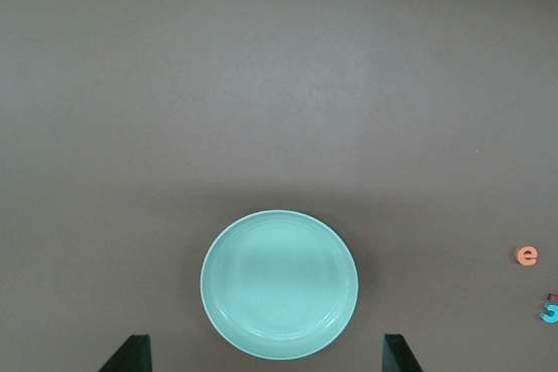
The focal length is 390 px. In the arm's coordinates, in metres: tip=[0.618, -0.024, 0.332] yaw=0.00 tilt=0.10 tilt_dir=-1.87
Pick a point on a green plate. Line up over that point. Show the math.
Green plate: at (280, 272)
Going straight down, the gripper lands at: (292, 195)
Offset right in the image: about -0.018 m
Offset up in the image: about -0.099 m
Image right, in the arm's axes = (cos(yaw), sin(yaw)) = (cos(0.00), sin(0.00)) = (1.000, 0.000)
Image up, in the arm's axes = (-sin(yaw), cos(yaw)) = (0.000, 1.000)
Move = offset right * image right + offset up * image up = -0.018 * (1.000, 0.000) + (-0.099) * (0.000, 1.000) = (-0.018, -0.099) m
New position = tip + move = (0.618, -0.024) + (-0.018, -0.099) = (0.600, -0.123) m
Length of the move = sqrt((-0.018)^2 + (-0.099)^2) = 0.101 m
Lined up before moving (within 0.02 m)? 0.101 >= 0.02, so no
